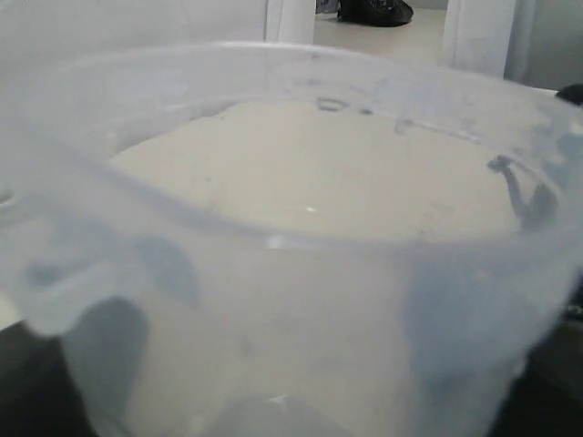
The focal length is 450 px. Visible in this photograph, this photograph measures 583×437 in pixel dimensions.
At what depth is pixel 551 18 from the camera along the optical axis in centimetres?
228.2

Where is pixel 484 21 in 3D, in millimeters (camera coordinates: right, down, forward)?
(390, -354, 908)

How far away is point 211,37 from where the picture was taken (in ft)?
2.140

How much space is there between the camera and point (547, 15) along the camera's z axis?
7.524ft

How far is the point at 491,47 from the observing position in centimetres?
94.6

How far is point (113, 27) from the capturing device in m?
0.478

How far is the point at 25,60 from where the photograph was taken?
402 mm

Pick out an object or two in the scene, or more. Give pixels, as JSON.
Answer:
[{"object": "beaker", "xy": [291, 310]}]

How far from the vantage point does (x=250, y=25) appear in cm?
74.4

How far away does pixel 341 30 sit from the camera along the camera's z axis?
5.352 feet

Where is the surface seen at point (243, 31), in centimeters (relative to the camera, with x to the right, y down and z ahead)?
(-7.4, -26.9, 72.7)
